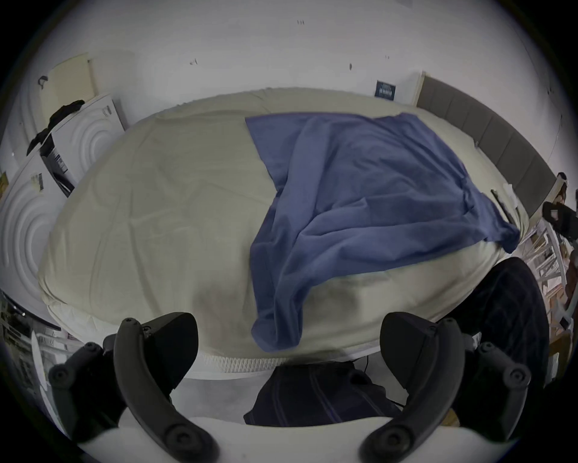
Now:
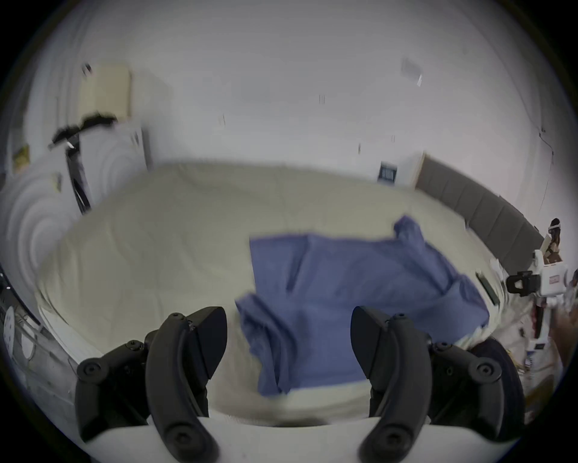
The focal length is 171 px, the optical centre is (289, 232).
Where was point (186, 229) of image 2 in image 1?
[164, 157]
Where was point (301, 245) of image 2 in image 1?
[291, 141]
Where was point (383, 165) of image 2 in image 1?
[379, 81]
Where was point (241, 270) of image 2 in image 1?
[222, 174]
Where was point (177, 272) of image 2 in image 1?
[153, 196]
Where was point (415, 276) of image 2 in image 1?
[430, 174]
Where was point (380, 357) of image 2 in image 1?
on the gripper
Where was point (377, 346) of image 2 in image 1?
on the gripper
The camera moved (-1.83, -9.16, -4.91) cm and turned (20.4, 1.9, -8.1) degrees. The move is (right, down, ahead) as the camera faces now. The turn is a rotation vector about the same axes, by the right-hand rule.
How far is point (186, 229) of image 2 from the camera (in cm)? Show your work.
In image 1: (164, 157)
Lens distortion: too large to triangulate
Estimated depth ~ 39.8 cm
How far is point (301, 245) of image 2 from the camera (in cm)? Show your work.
In image 1: (291, 141)
Lens distortion: too large to triangulate
Estimated depth ~ 40.9 cm
